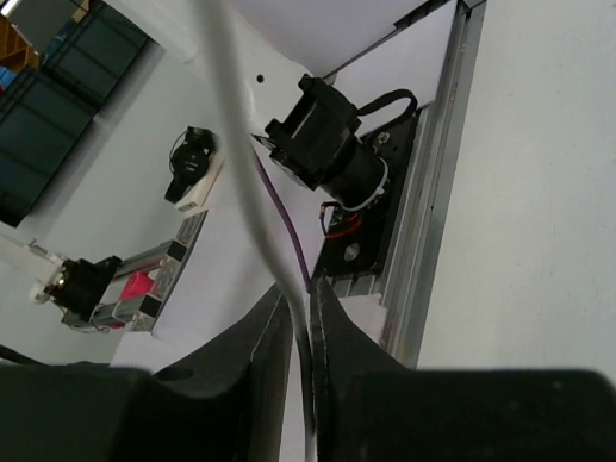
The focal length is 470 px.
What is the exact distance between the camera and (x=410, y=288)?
1.303 feet

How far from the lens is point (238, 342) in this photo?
0.091m

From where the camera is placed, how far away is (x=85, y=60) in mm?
2310

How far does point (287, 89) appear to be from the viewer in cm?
39.8

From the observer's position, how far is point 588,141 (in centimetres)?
33.3

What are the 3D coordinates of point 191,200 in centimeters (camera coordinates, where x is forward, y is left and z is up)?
(90.9, 22.5, 5.8)

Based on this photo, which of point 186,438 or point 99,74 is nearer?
point 186,438

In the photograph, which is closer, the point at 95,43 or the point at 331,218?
the point at 331,218

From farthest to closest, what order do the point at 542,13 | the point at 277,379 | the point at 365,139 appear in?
the point at 365,139
the point at 542,13
the point at 277,379

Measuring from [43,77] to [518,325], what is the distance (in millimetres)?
2430

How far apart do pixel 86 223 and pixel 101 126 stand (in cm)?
49.7

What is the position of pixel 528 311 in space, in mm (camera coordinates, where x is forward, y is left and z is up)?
(298, -144, -52)

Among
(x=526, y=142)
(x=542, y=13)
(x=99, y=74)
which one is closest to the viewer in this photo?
(x=526, y=142)

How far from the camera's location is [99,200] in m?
2.272

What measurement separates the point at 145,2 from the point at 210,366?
33.1 cm

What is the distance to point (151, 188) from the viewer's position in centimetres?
243.9

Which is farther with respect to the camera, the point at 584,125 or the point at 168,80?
the point at 168,80

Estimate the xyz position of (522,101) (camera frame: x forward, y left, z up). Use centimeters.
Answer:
(40.6, -19.0, 11.5)

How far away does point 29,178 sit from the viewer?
2.067 m

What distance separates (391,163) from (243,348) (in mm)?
432

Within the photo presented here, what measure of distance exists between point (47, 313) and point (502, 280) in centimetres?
217.6

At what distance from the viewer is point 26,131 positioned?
208.8 cm

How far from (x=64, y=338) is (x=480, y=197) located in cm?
214.8
